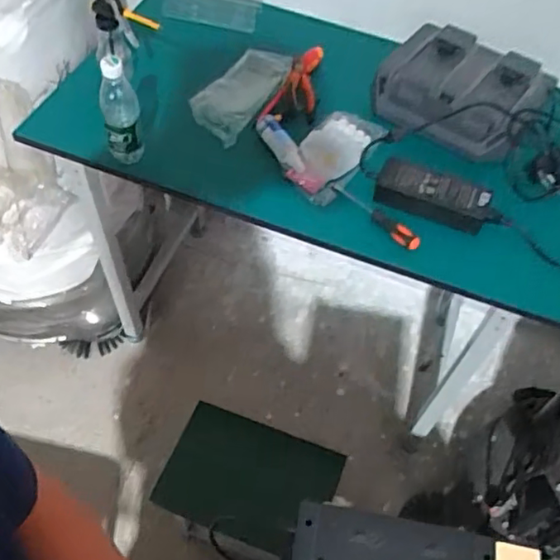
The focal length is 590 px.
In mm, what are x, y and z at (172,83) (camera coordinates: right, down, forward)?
(-217, -386, 1229)

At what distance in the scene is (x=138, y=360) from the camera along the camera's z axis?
64.09 inches

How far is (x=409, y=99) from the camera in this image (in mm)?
1174

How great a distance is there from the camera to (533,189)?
110.1cm

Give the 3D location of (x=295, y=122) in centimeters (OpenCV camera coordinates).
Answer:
(2.9, -29.3, 115.4)

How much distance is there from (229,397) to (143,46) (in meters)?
0.886

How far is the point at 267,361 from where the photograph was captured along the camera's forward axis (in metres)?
1.673

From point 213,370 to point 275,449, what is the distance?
0.494 m

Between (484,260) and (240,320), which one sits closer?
(484,260)

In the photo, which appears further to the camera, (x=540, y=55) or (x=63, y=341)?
(x=63, y=341)

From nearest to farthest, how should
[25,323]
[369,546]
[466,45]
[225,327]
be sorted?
[369,546], [466,45], [25,323], [225,327]

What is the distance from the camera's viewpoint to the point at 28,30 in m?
1.115

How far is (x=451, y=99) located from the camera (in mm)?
1123

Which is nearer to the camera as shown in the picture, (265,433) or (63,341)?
(265,433)

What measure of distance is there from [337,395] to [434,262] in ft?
2.521

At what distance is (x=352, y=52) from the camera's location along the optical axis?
1.350 m

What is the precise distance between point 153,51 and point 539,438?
1199mm

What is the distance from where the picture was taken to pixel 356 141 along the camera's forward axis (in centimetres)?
112.8

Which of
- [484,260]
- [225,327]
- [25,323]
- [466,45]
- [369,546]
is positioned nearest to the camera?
[369,546]

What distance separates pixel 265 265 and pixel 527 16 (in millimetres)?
1012

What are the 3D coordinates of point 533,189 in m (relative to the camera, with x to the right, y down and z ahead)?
(0.458, -0.159, 1.101)

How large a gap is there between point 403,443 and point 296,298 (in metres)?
0.586

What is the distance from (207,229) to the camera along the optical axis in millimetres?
1934
